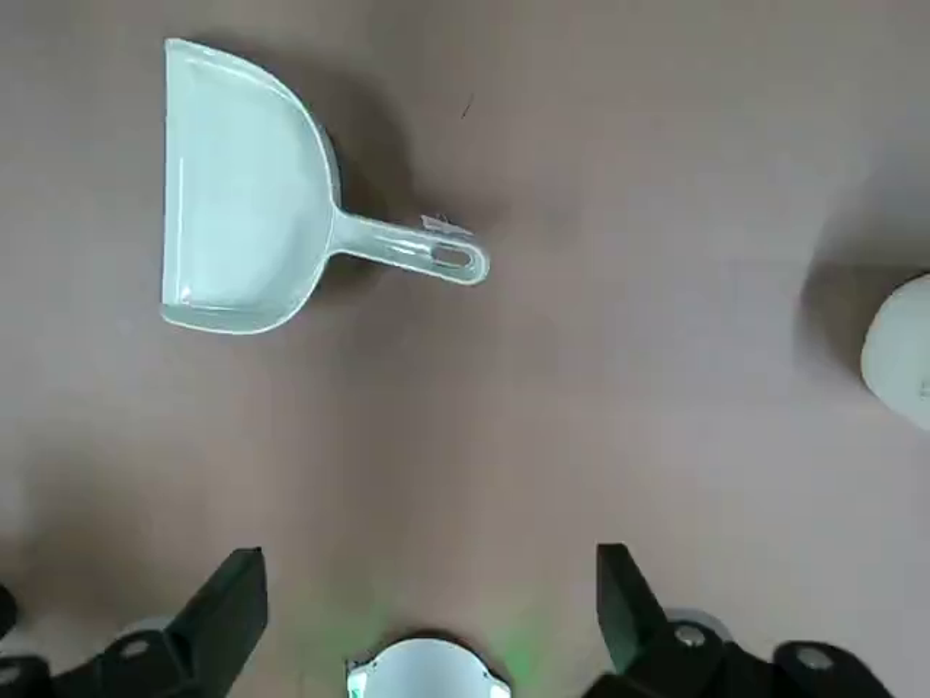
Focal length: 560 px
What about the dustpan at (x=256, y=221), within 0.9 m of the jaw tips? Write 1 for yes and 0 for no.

1

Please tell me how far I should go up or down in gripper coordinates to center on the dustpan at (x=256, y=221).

0.129 m up

